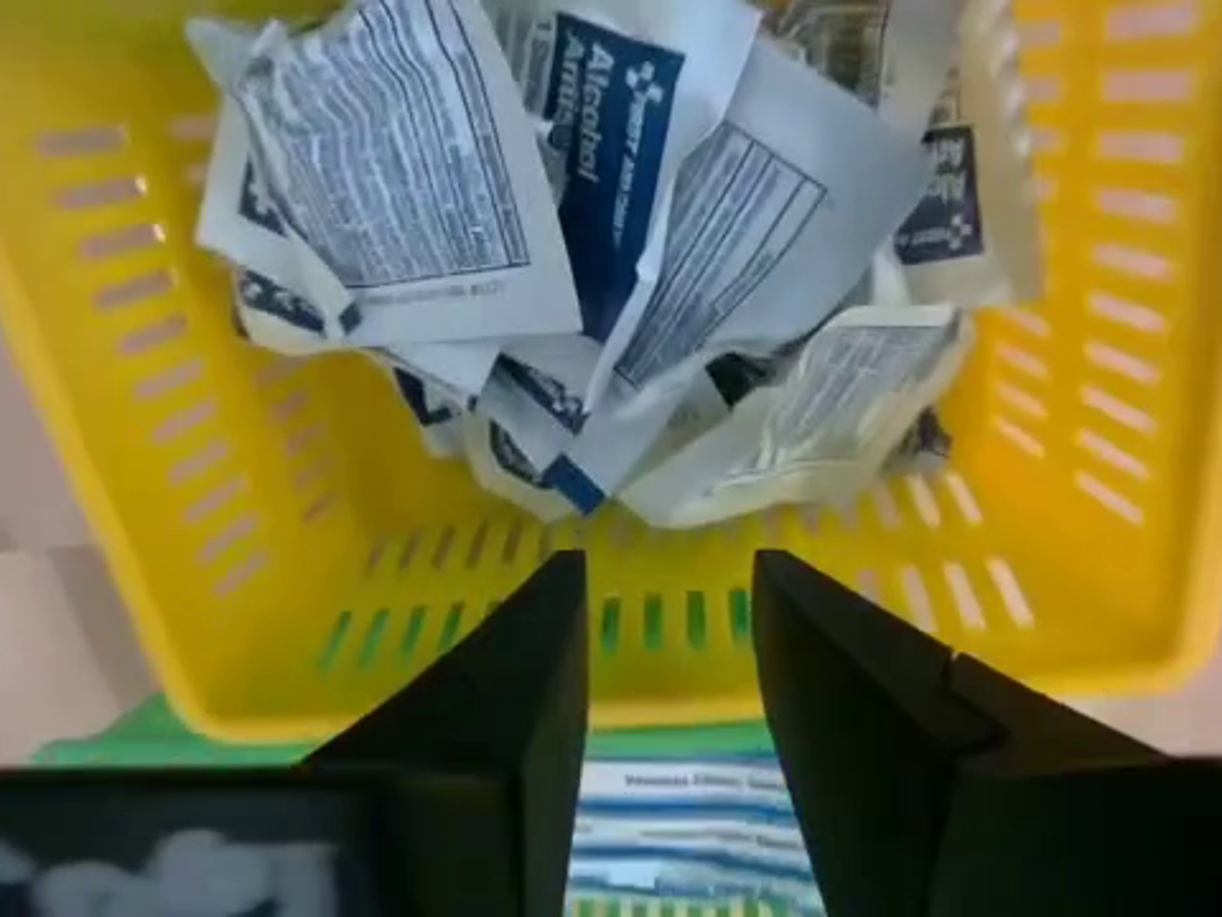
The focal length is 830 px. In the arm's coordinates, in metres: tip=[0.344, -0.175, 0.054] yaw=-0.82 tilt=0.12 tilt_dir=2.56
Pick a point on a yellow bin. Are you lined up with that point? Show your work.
Yellow bin: at (311, 548)
Where the gripper would land: (695, 513)
Error right in the picture ≈ -0.072 m
Error up in the picture ≈ -0.017 m
Picture right, in the arm's axes = (cos(yaw), sin(yaw)) = (cos(-0.82), sin(-0.82)) = (0.682, -0.731)
Picture up, in the arm's axes = (-sin(yaw), cos(yaw)) = (0.731, 0.682)
Move = error right × picture right + error up × picture up = -0.072 × (0.682, -0.731) + (-0.017) × (0.731, 0.682) = (-0.062, 0.041) m
Target = tip + move = (0.344, -0.175) + (-0.062, 0.041) = (0.282, -0.134) m
Length of the move = √((-0.062)² + 0.041²) = 0.074 m
Lined up (within 0.02 m)? 0.074 ≥ 0.02, so no
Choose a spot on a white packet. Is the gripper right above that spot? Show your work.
White packet: at (798, 449)
Where the gripper would land: (695, 513)
Error right in the picture ≈ 0.016 m
Error up in the picture ≈ 0.008 m
Picture right, in the arm's axes = (cos(yaw), sin(yaw)) = (cos(-0.82), sin(-0.82)) = (0.682, -0.731)
Picture up, in the arm's axes = (-sin(yaw), cos(yaw)) = (0.731, 0.682)
Move = error right × picture right + error up × picture up = 0.016 × (0.682, -0.731) + 0.008 × (0.731, 0.682) = (0.017, -0.006) m
Target = tip + move = (0.344, -0.175) + (0.017, -0.006) = (0.361, -0.181) m
Length of the move = √(0.017² + (-0.006)²) = 0.018 m
Lined up (within 0.02 m)? 0.018 < 0.02, so yes
